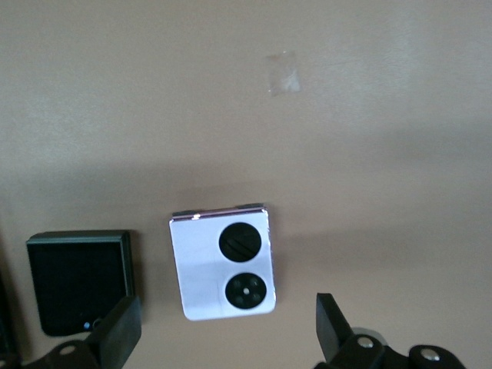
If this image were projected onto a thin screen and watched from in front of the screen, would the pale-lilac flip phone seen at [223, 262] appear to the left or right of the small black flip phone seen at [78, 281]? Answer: right
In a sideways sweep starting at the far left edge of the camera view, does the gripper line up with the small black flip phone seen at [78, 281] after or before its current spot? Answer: before
